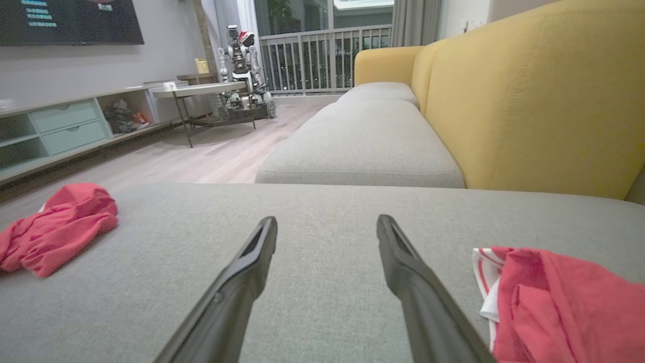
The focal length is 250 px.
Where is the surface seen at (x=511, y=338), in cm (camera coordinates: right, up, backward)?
(13.0, -9.5, -16.7)

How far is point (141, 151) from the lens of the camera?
2.189 meters

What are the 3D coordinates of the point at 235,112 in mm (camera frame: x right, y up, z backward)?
(-1019, 1040, -2899)

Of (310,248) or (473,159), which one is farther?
(473,159)

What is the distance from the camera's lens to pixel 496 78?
0.508 m

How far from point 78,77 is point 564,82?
3.018 metres

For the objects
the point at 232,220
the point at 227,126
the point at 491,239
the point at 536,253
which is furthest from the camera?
the point at 227,126

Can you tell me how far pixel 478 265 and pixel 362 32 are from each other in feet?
13.274

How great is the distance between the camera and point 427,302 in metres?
0.068

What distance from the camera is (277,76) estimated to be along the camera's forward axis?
405.0 cm

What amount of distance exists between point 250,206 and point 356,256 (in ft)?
0.677

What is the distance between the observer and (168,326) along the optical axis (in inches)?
8.93

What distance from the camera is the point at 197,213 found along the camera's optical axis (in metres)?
0.400

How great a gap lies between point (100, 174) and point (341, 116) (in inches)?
71.51

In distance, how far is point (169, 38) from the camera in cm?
274.8

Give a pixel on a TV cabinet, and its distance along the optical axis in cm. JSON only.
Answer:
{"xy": [65, 125], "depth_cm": 165.9}

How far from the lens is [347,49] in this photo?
3.597 meters

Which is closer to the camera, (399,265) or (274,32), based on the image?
(399,265)
